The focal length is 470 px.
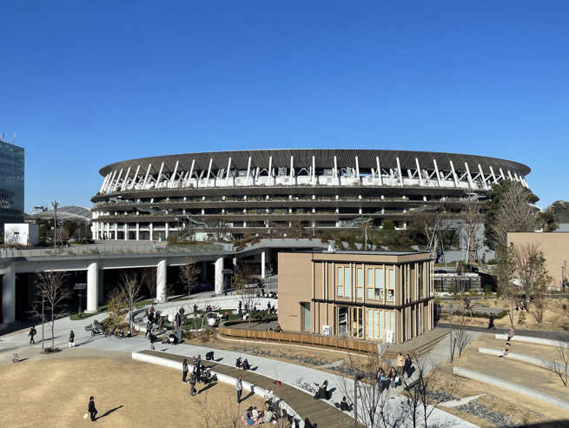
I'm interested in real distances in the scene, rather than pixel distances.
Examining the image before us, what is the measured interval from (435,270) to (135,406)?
43.3 m

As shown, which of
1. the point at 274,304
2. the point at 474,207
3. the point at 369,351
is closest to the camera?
the point at 369,351

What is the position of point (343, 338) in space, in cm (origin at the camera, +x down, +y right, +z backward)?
(839, 398, -3099)

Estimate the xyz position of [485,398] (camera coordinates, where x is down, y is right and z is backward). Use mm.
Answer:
(8699, 9448, -21401)

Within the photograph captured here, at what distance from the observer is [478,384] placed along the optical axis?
23.5 metres

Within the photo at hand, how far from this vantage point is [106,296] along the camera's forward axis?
6082 centimetres

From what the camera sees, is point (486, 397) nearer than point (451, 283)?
Yes

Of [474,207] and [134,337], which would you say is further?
[474,207]

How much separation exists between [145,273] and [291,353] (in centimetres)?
2875

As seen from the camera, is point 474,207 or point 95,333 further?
point 474,207

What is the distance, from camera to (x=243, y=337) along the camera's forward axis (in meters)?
35.1

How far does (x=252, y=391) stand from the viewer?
77.7ft

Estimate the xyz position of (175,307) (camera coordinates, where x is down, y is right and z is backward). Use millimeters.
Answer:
(9416, -10879, -46943)

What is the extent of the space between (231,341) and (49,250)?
20.6 m

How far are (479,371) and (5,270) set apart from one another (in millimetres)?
38044

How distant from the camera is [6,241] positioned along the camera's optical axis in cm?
5183

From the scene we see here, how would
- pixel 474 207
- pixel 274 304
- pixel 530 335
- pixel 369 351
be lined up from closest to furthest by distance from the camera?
pixel 369 351 → pixel 530 335 → pixel 274 304 → pixel 474 207

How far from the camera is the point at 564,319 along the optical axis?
129 feet

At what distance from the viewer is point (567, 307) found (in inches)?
1599

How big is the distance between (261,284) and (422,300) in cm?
2864

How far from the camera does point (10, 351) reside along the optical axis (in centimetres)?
3283

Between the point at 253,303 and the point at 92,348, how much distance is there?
17.5m

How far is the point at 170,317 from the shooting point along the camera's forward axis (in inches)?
1756
